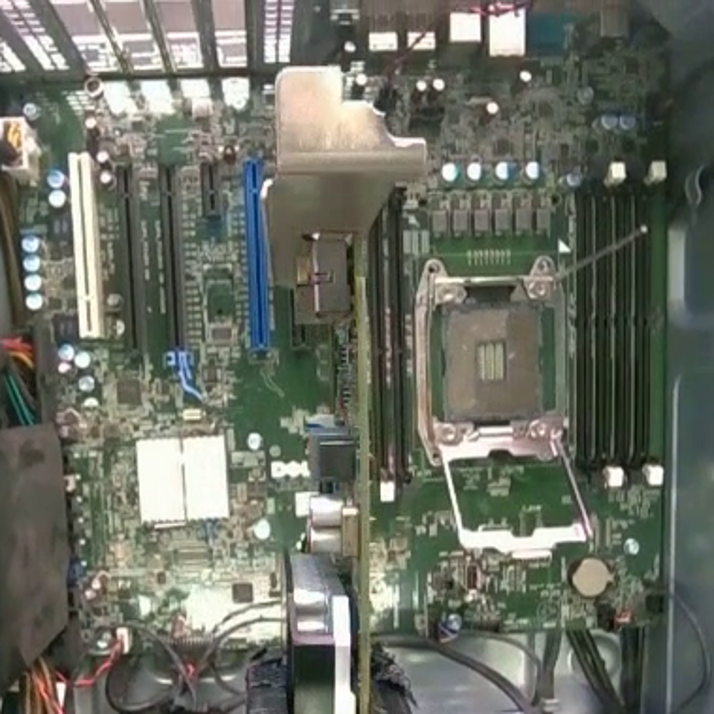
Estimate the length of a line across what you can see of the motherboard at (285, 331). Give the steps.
Real span ≈ 31.0 cm
Opposite edges: (42, 340), (661, 319)
Span in pixels = √((661 − 42)² + (340 − 319)²) = 619 px
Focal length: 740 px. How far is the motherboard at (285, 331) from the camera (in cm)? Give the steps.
Distance = focal length × real span ÷ span in pixels = 740 × 31.0 ÷ 619 = 37.1 cm
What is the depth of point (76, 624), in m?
0.377
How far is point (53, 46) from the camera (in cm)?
32.0
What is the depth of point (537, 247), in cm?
36.9
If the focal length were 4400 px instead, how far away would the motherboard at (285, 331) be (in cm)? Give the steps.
Distance = focal length × real span ÷ span in pixels = 4400 × 31.0 ÷ 619 = 220.4 cm
